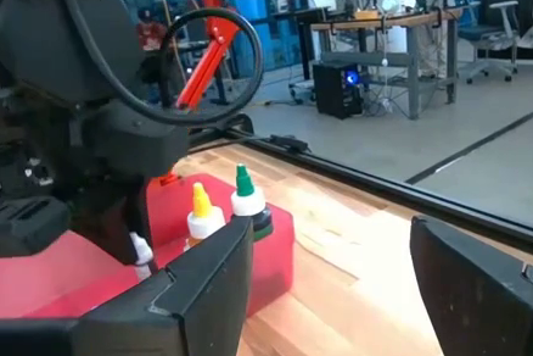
The bottle seen at <248, 201>: left or right of the hand?

left

How far ahead, along the approach direction, is the bottle seen at <248, 201> from the gripper fingers? Measure in cm.

19.4 cm

